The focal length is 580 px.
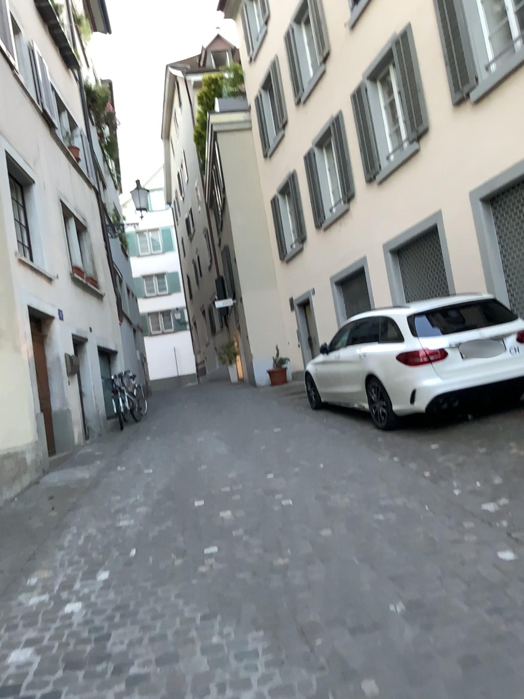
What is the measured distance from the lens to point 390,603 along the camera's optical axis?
8.69ft

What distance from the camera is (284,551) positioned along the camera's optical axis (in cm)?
344

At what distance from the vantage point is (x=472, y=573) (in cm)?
283

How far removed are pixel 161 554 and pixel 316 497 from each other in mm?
1302

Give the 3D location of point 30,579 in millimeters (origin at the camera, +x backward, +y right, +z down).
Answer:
(-3521, -1393, 1430)

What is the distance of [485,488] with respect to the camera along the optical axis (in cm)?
402

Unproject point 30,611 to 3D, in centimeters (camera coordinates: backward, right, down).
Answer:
(-306, -121, 141)

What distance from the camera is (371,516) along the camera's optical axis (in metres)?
3.85

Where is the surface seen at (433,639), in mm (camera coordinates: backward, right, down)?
(-2312, 686, 1177)

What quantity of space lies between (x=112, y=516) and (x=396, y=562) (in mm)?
2469

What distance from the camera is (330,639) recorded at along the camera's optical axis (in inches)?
95.2

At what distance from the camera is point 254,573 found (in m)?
3.18

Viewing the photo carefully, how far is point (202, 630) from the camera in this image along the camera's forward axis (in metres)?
2.62

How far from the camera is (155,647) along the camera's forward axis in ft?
8.28
